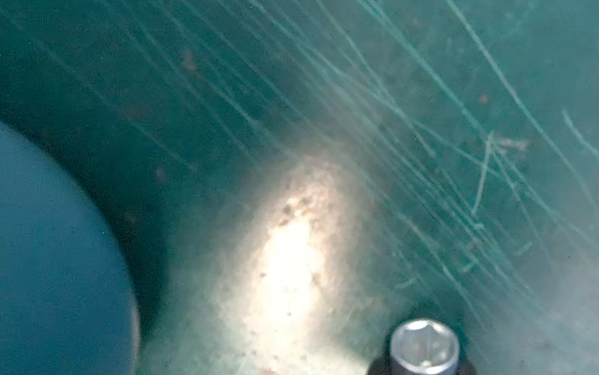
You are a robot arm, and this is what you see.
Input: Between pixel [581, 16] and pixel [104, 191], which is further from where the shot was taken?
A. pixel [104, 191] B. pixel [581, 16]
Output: A. pixel [104, 191]
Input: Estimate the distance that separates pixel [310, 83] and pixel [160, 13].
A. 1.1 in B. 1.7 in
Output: A. 1.1 in
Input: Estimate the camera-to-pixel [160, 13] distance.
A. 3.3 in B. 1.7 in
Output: A. 3.3 in
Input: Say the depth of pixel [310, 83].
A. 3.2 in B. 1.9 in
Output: A. 3.2 in
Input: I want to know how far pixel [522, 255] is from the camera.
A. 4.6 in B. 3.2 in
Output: B. 3.2 in
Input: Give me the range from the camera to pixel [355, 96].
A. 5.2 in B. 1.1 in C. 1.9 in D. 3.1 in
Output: D. 3.1 in
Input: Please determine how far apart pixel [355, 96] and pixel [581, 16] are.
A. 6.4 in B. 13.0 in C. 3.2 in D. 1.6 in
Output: D. 1.6 in
